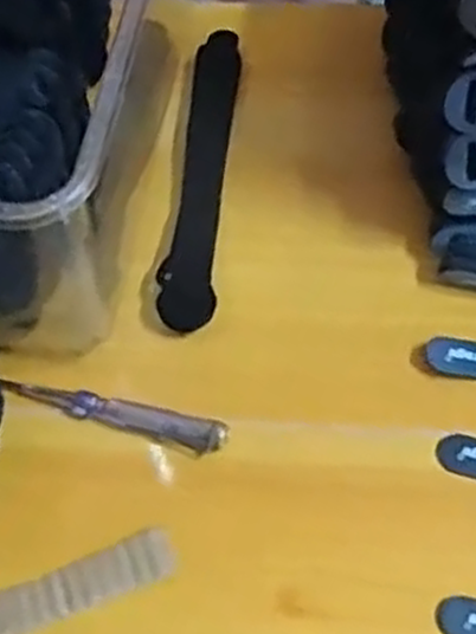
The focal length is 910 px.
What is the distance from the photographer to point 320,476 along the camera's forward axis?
0.409m

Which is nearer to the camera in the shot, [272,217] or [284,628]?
[284,628]

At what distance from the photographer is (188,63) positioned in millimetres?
555

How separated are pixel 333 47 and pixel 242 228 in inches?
6.05

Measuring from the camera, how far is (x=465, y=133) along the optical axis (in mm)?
421

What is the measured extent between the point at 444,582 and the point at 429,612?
0.014m

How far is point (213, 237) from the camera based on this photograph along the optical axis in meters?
0.490

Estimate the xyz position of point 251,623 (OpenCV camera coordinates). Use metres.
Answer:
(0.006, 0.129, 0.378)

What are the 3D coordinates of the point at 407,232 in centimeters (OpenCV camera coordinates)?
(9.1, -4.5, 49.0)

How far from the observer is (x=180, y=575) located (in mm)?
388

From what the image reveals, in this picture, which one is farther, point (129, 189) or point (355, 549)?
point (129, 189)

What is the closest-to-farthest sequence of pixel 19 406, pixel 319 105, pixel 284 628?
pixel 284 628, pixel 19 406, pixel 319 105

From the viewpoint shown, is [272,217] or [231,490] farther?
[272,217]

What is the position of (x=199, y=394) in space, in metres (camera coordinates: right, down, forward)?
(-0.019, 0.038, 0.446)

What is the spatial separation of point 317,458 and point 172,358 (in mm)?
91

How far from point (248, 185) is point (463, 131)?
135 mm

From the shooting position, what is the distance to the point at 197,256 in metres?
0.481

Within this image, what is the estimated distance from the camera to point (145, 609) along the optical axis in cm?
38.2

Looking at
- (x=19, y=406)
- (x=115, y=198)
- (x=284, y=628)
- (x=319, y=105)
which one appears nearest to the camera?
(x=284, y=628)

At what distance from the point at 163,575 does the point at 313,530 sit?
68mm

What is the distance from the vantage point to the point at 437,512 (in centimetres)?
39.8

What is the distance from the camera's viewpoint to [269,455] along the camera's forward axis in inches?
16.35

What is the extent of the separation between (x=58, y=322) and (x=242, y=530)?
13.9cm
